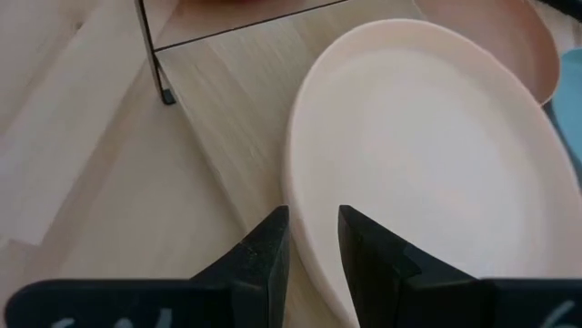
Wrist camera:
The side of the gripper that the light blue plate seen at <566, 101> is on is the right.
The lateral offset of the cream plate seen at <447, 117> from the gripper fingertips is 3.4 in to the right.
Ignoring sideways offset, the cream plate seen at <447, 117> is ahead of the fingertips along the approach axis by 3.3 in.
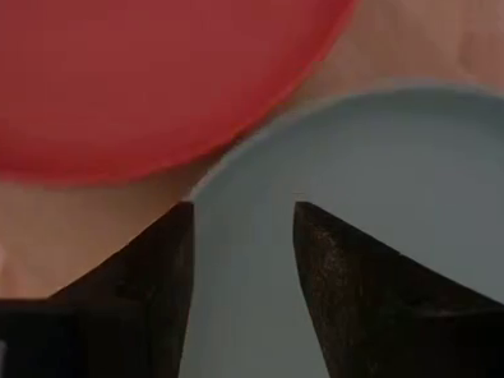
The side of the gripper that the grey plate seen at <458, 174> is on is the right.
Ignoring sideways offset, the grey plate seen at <458, 174> is ahead of the fingertips along the approach axis by 2.0 in.
